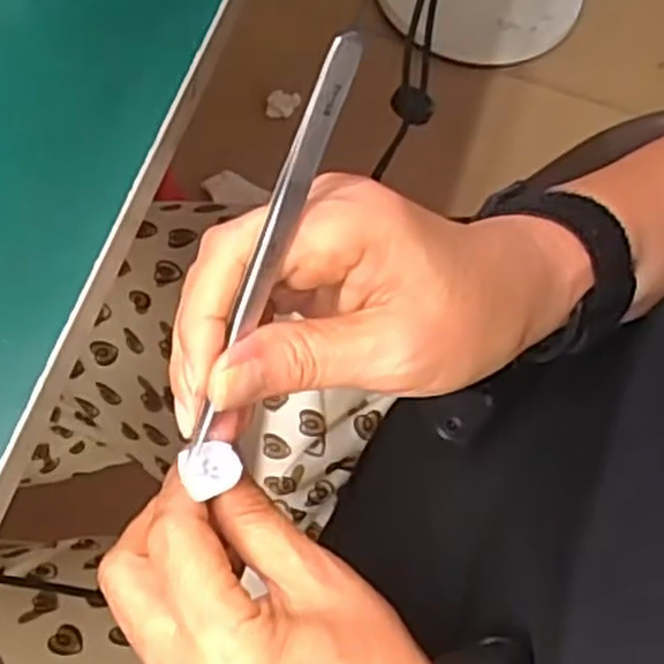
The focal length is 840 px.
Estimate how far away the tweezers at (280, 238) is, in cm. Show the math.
Edges: (353, 31), (193, 446)
True size across the view ≈ 12.7 cm
Size in the image = √((353 − 193)² + (446 − 31)²) = 445 px
Distance = focal length × true size / size in the image = 840 × 12.7 / 445 = 24.0 cm
